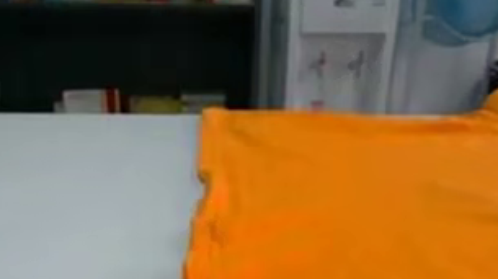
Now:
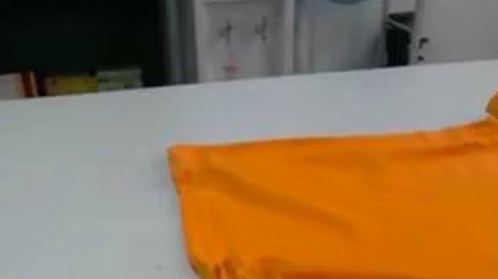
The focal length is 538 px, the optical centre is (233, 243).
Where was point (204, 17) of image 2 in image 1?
[298, 48]
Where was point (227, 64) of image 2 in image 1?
[316, 99]
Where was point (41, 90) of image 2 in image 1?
[124, 108]
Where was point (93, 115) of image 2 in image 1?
[169, 138]
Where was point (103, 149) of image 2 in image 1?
[175, 179]
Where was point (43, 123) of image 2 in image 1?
[113, 142]
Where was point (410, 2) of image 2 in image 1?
out of view
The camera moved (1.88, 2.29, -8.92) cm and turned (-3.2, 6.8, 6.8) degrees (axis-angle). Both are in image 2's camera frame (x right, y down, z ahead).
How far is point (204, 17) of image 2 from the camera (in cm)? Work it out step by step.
Match in image 1: (298, 48)
Lens distortion: small
With the camera's turn undone = (298, 48) rotated by (3.2, -6.8, -6.8) degrees = (209, 12)
Parallax in x = 209 - 204 = 5 px, too small to triangulate
Estimated depth ~ 148.3 cm
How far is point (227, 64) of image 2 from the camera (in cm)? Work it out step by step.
Match in image 1: (316, 99)
Lens distortion: small
With the camera's turn undone = (316, 99) rotated by (3.2, -6.8, -6.8) degrees = (233, 63)
Parallax in x = 233 - 227 = 6 px, too small to triangulate
Estimated depth ~ 158.9 cm
